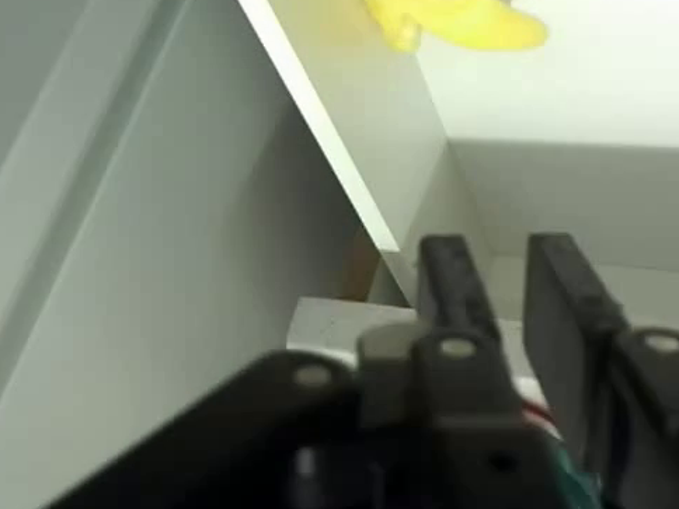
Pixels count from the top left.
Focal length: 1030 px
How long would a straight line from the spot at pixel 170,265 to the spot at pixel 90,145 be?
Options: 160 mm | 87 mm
87 mm
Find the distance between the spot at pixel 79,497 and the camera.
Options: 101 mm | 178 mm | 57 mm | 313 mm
101 mm
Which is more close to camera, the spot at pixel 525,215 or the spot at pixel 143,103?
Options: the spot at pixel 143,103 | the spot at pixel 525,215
the spot at pixel 143,103
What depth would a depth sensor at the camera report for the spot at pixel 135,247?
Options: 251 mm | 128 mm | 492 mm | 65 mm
492 mm
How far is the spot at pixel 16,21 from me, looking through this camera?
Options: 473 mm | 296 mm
473 mm
